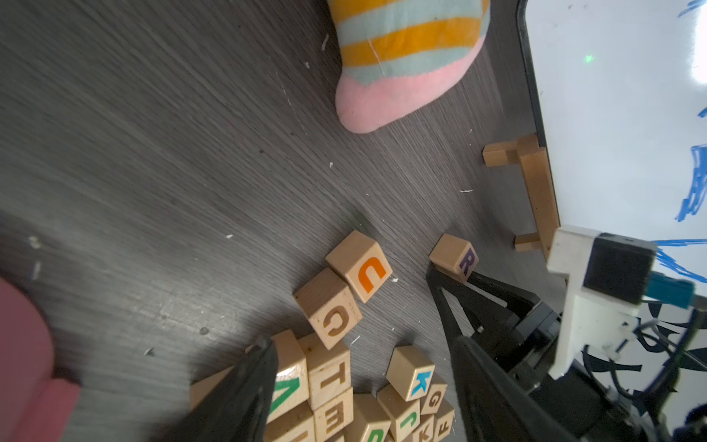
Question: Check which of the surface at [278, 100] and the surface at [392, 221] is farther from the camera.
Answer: surface at [392, 221]

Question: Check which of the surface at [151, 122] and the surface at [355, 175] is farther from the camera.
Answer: surface at [355, 175]

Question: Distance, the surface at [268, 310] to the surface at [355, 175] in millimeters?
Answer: 102

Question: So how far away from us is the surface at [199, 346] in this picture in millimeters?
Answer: 138

